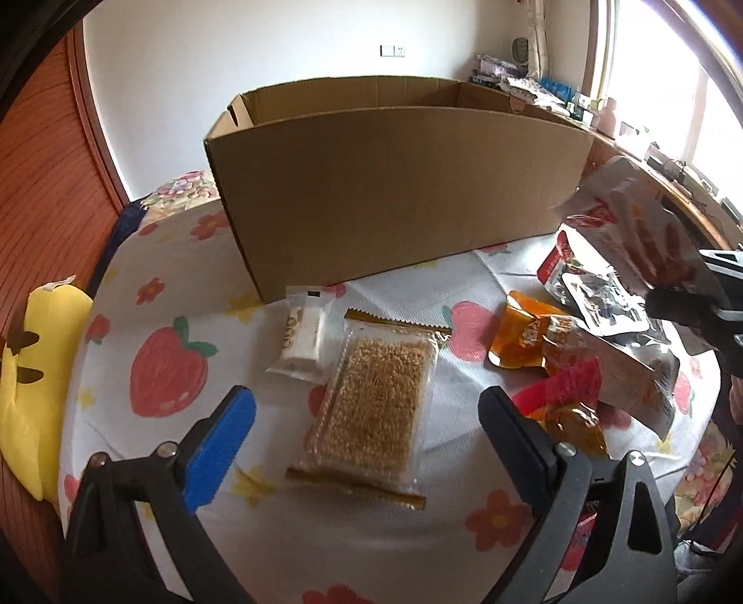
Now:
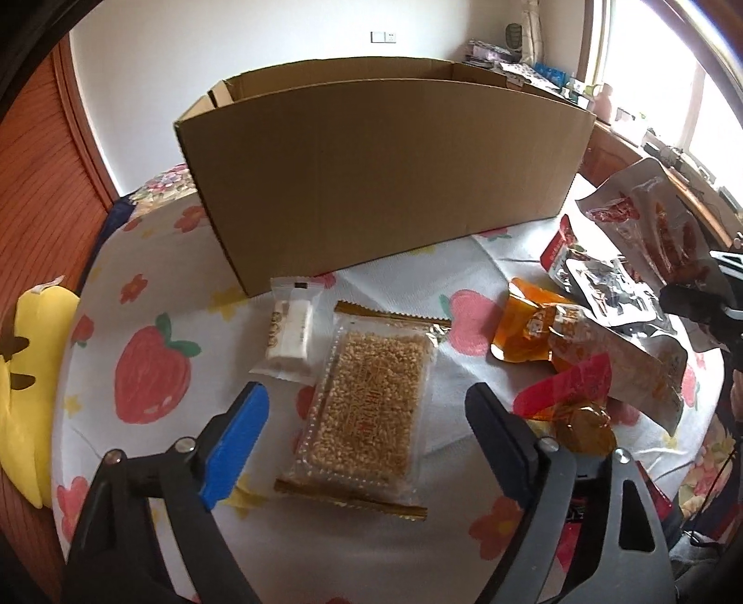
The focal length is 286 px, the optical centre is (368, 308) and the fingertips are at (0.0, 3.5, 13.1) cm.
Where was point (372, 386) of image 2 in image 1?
[378, 385]
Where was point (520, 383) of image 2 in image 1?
[515, 387]
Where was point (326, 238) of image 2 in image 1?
[338, 251]
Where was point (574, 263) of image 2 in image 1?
[570, 276]
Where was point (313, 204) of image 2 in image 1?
[327, 220]
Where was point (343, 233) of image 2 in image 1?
[354, 247]
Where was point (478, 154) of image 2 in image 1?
[480, 176]
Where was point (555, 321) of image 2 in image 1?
[548, 330]
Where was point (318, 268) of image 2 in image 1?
[331, 278]
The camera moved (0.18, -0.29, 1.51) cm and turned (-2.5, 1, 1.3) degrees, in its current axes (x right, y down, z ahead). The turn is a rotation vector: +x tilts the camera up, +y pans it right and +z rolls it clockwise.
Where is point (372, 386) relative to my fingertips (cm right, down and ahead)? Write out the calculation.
In image 1: (378, 385)
Lens distortion: small
Without the rotation = (378, 385) rotated by (2.5, -1, -1.3) degrees = (375, 372)
Shift in y = 372 - 386 = -14 px
Pixels from centre = 372 - 308 = 64 px
Depth = (focal length * move down - pixels from centre * move ahead) / shift = (286 * (-0.29) - 64 * 1.51) / (-14) = (-82.94 - 96.64) / (-14) = -179.58 / (-14) = 12.8 cm
Right of the camera = (x - centre x) * depth / focal length = (372 - 368) * 12.8 / 286 = 0.2 cm
Down from the camera = (y - centre y) * depth / focal length = (386 - 308) * 12.8 / 286 = 3.5 cm
From the fingertips = (right, down, depth) - fingertips = (0.2, 3.5, 12.8) - (0.0, 3.5, 13.1) = (0.2, 0.0, -0.3) cm
Between the fingers? yes
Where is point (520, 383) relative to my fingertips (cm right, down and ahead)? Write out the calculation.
In image 1: (515, 387)
Lens distortion: noticeable, but triangulation still works here
Without the rotation = (515, 387) rotated by (2.5, -1, -1.3) degrees = (509, 370)
Shift in y = 370 - 383 = -13 px
Pixels from centre = 370 - 308 = 62 px
Depth = (focal length * move down - pixels from centre * move ahead) / shift = (286 * (-0.29) - 62 * 1.51) / (-13) = (-82.94 - 93.62) / (-13) = -176.56 / (-13) = 13.6 cm
Right of the camera ≈ 8.3 cm
Down from the camera ≈ 4.0 cm
From the fingertips = (right, down, depth) - fingertips = (8.3, 4.0, 13.6) - (0.0, 3.5, 13.1) = (8.3, 0.5, 0.5) cm
Between the fingers? no
